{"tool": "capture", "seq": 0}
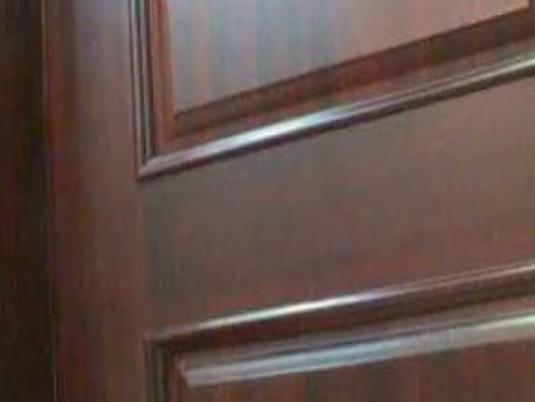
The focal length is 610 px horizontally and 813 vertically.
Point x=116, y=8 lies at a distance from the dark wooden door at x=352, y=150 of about 316 mm.
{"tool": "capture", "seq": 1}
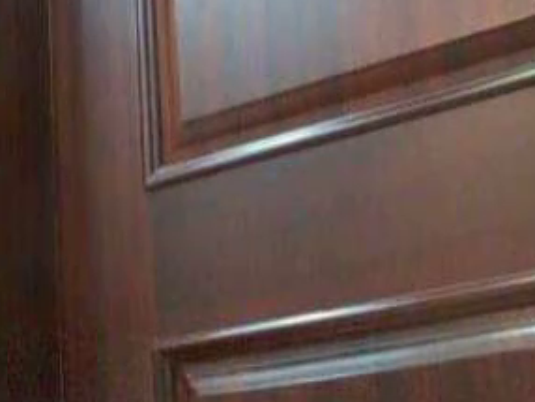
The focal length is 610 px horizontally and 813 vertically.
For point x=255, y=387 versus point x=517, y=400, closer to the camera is point x=517, y=400.
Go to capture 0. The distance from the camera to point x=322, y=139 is 607 mm.
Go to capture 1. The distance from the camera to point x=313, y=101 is 618 mm.
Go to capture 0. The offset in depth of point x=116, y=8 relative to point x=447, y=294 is 179 mm.
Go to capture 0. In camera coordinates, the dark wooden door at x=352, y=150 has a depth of 595 mm.
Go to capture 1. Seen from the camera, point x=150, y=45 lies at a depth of 700 mm.
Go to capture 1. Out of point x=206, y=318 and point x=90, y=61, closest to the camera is point x=206, y=318.
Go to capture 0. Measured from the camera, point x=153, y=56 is 694 mm away.
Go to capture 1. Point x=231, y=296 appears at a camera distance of 621 mm.
